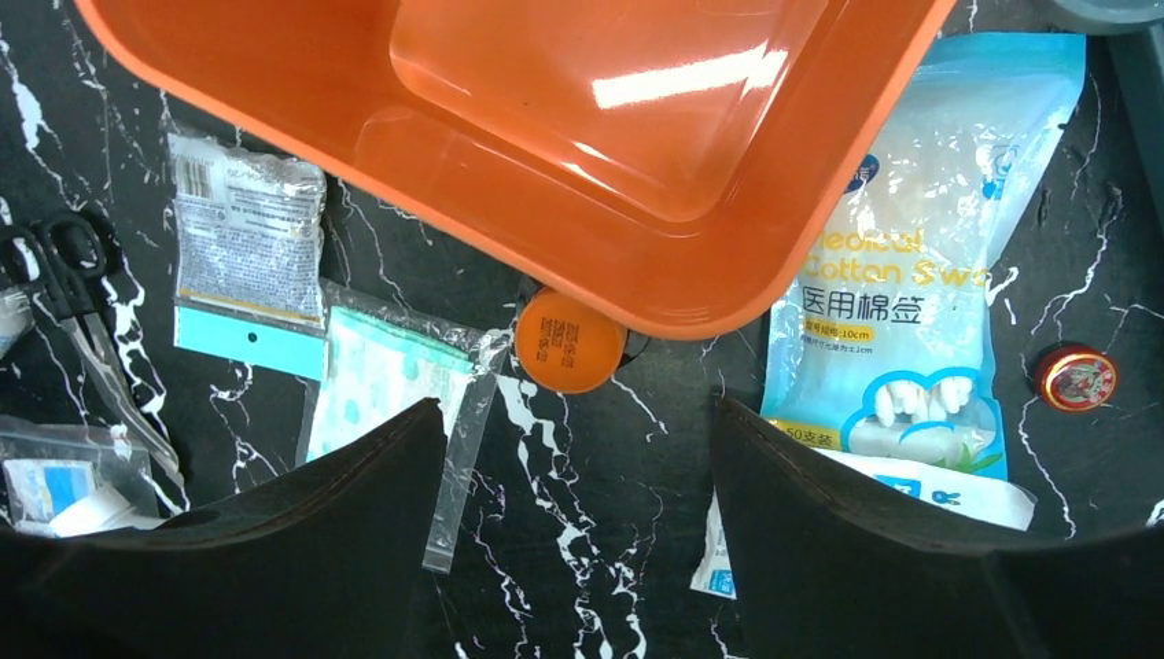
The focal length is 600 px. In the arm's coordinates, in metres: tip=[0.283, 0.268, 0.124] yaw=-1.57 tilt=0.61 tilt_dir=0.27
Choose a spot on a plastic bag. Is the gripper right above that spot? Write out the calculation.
Plastic bag: pixel (879, 342)
Going straight down, the gripper lands at: (580, 400)
Offset right in the picture ≈ 0.097 m
Offset up in the picture ≈ -0.004 m
Picture right, in the arm's axes = (cos(yaw), sin(yaw)) = (cos(-1.57), sin(-1.57)) = (0.001, -1.000)
Picture up, in the arm's axes = (-sin(yaw), cos(yaw)) = (1.000, 0.001)
Move = offset right · picture right + offset up · picture up = 0.097 · (0.001, -1.000) + (-0.004) · (1.000, 0.001) = (-0.004, -0.097) m
Target = tip + move = (0.283, 0.268) + (-0.004, -0.097) = (0.279, 0.171) m
Length of the move = √((-0.004)² + (-0.097)²) = 0.097 m
Lined up (within 0.02 m)? 0.097 ≥ 0.02, so no
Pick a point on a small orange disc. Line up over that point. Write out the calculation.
Small orange disc: pixel (571, 342)
Going straight down, the gripper lands at: (580, 400)
Offset right in the picture ≈ -0.002 m
Offset up in the picture ≈ 0.015 m
Picture right, in the arm's axes = (cos(yaw), sin(yaw)) = (cos(-1.57), sin(-1.57)) = (0.001, -1.000)
Picture up, in the arm's axes = (-sin(yaw), cos(yaw)) = (1.000, 0.001)
Move = offset right · picture right + offset up · picture up = -0.002 · (0.001, -1.000) + 0.015 · (1.000, 0.001) = (0.015, 0.002) m
Target = tip + move = (0.283, 0.268) + (0.015, 0.002) = (0.298, 0.270) m
Length of the move = √(0.015² + 0.002²) = 0.015 m
Lined up already (within 0.02 m)? 0.015 < 0.02, so yes
